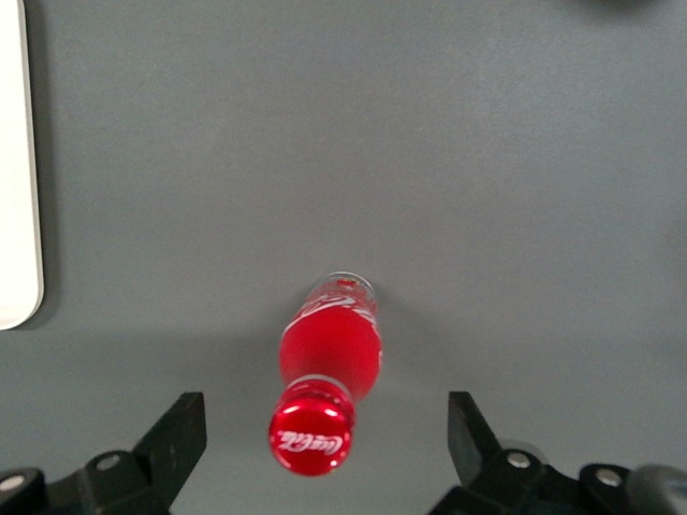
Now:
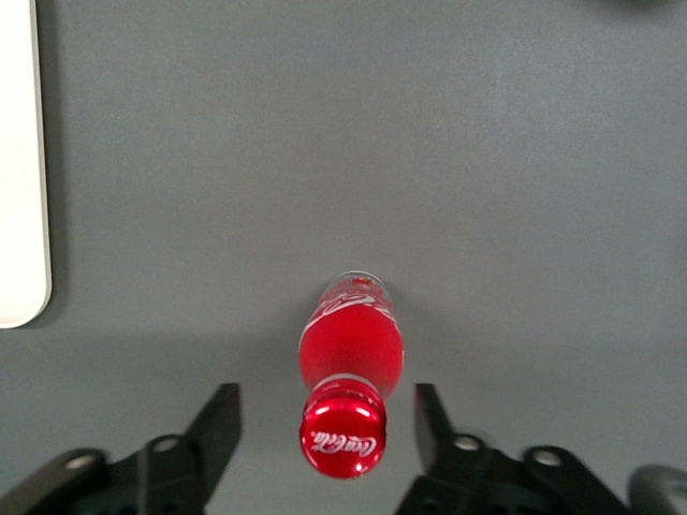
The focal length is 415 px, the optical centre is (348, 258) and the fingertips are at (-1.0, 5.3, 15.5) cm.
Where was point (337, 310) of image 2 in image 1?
[315, 312]
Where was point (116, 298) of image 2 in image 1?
[107, 300]
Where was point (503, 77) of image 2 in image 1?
[486, 80]
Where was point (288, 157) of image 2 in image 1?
[274, 160]
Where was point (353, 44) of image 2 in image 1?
[337, 48]
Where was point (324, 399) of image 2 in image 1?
[292, 399]
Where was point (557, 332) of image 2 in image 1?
[542, 331]
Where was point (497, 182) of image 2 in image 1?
[481, 184]
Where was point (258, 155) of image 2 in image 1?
[244, 158]
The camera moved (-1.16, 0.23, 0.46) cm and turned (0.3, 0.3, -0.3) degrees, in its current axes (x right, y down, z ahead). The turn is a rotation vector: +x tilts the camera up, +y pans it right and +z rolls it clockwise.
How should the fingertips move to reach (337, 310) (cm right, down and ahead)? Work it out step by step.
Same point in image 1: (315, 312)
Lens distortion: small
Corrected for the turn = (315, 312) rotated by (-0.3, -0.3, 0.3) degrees = (313, 314)
Disparity in x = 313 - 337 = -24 px
Pixels from centre = 313 - 348 = -35 px
Depth = (focal length * move right - pixels from centre * move ahead) / disparity = (415 * (-1.16) - (-35) * 0.46) / (-24) = (-481.4 - (-16.1)) / (-24) = -465.3 / (-24) = 19.4 cm
Right of the camera = (x - centre x) * depth / focal length = (337 - 348) * 19.4 / 415 = -0.5 cm
Down from the camera = (y - centre y) * depth / focal length = (310 - 258) * 19.4 / 415 = 2.4 cm
Offset = (right, down, depth) - fingertips = (-0.5, 2.4, 19.4) - (-1.0, 5.3, 15.5) = (0.5, -2.9, 3.9) cm
Would the fingertips close on that exact spot? no
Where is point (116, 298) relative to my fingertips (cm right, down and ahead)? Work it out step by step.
Same point in image 1: (107, 300)
Lens distortion: small
Corrected for the turn = (107, 300) rotated by (-0.3, -0.3, 0.3) degrees = (104, 301)
Disparity in x = 104 - 116 = -12 px
Pixels from centre = 104 - 348 = -244 px
Depth = (focal length * move right - pixels from centre * move ahead) / disparity = (415 * (-1.16) - (-244) * 0.46) / (-12) = (-481.4 - (-112.24)) / (-12) = -369.16 / (-12) = 30.8 cm
Right of the camera: about -17.4 cm
Down from the camera: about 3.1 cm
Offset = (right, down, depth) - fingertips = (-17.4, 3.1, 30.8) - (-1.0, 5.3, 15.5) = (-16.4, -2.2, 15.3) cm
Would the fingertips close on that exact spot? no
